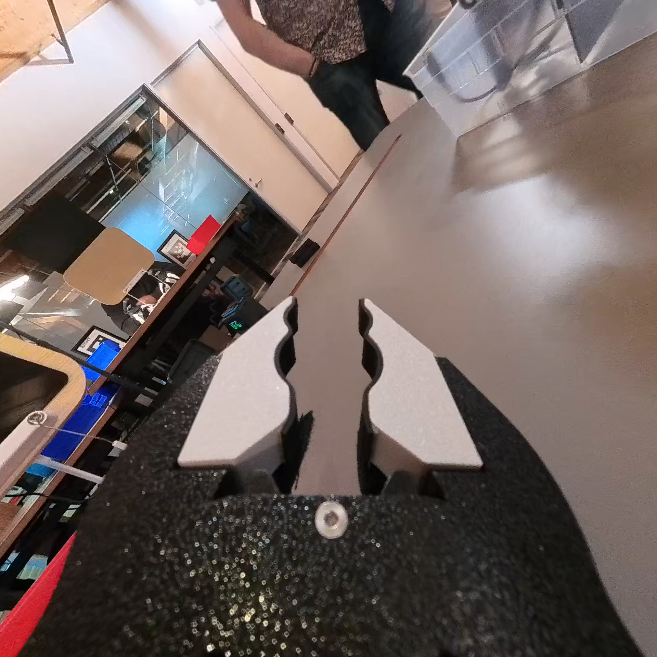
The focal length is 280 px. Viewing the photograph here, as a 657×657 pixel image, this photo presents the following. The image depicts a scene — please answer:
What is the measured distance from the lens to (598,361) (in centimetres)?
12.0

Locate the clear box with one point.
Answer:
(533,60)

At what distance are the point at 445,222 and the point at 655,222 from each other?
150mm

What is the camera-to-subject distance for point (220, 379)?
0.084m

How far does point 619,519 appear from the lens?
0.299 ft

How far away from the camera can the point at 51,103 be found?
2.749 m

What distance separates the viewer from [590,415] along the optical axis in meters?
0.111

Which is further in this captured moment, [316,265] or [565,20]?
[316,265]

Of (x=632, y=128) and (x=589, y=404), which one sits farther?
(x=632, y=128)

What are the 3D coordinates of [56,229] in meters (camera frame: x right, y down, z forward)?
(-1.142, -0.415, 1.158)

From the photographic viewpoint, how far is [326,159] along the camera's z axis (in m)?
4.415

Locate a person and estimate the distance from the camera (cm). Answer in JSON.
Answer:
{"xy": [320, 35], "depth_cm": 89.9}

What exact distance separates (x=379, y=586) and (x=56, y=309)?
13.397 ft

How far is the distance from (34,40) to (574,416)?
15.377 ft

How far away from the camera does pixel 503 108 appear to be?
1.012 feet

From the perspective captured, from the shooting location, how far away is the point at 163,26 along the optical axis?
3196mm

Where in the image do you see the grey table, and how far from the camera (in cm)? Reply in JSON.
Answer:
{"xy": [498, 284], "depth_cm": 18.2}

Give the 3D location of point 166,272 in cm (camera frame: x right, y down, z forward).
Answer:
(-108.1, -37.6, 183.9)

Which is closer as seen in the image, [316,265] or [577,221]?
[577,221]

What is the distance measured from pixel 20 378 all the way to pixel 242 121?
14.997ft
